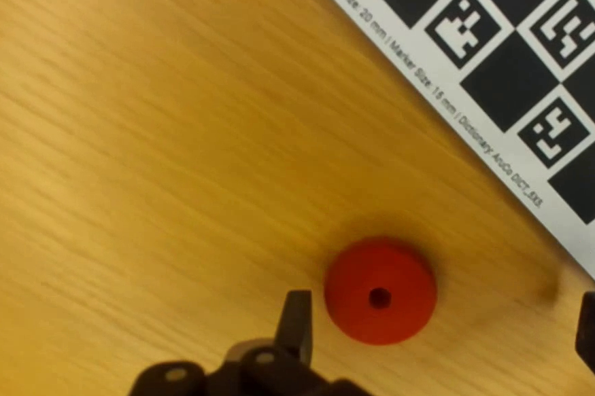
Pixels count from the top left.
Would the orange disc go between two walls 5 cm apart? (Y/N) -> Y
